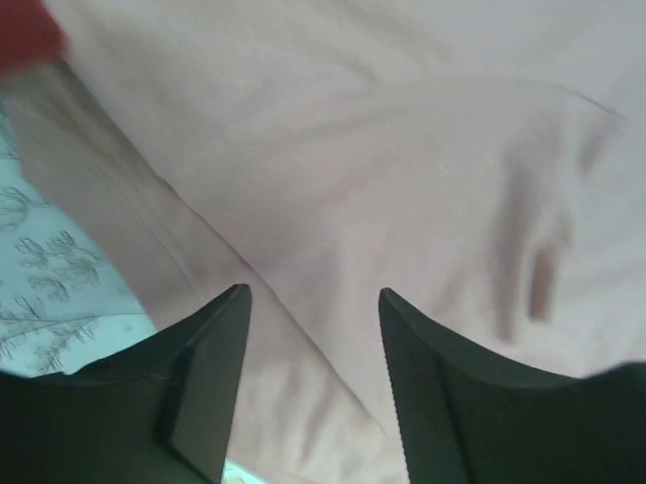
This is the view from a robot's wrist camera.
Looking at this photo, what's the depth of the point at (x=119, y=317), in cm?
17.7 centimetres.
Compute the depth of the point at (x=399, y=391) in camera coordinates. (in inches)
4.4 inches.
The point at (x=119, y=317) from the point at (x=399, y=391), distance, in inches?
5.1 inches.
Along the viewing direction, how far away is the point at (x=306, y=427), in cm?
23.4 centimetres.
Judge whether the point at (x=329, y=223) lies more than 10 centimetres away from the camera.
Yep.
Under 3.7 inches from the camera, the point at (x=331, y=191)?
Nope.
